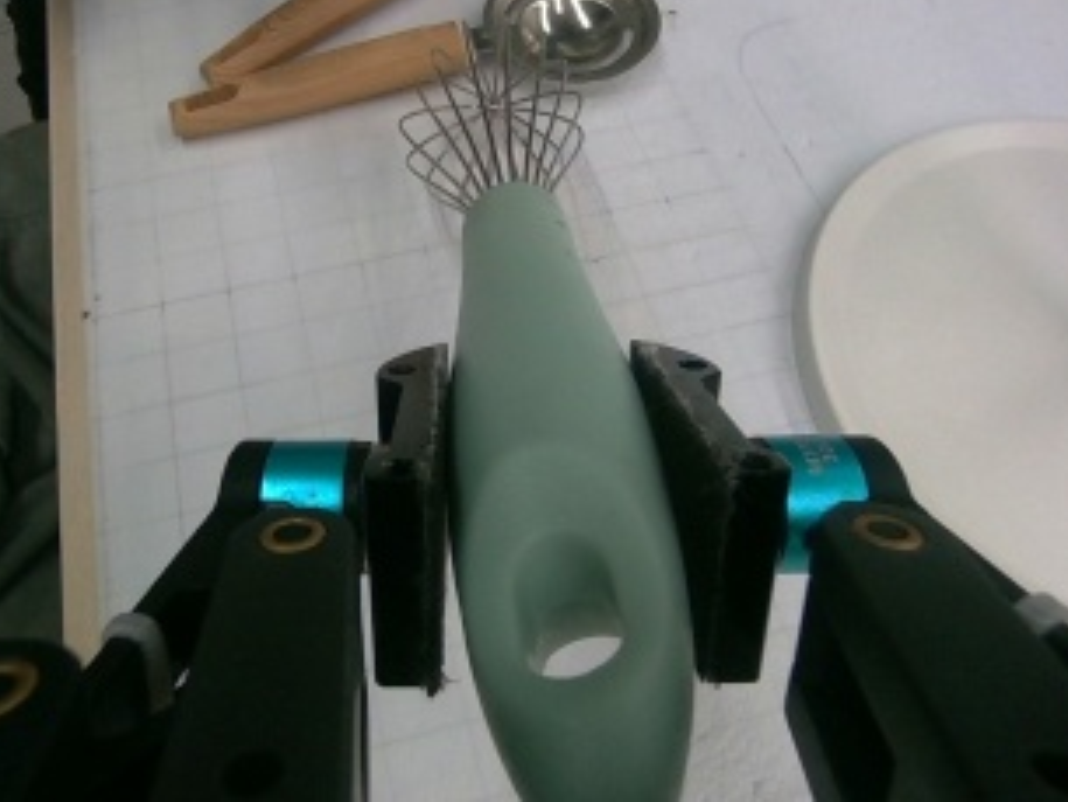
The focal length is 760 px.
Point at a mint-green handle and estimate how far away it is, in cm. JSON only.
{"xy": [569, 544], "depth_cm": 7.7}
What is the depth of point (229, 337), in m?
0.261
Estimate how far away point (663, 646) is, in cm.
7.3
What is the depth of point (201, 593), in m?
0.069
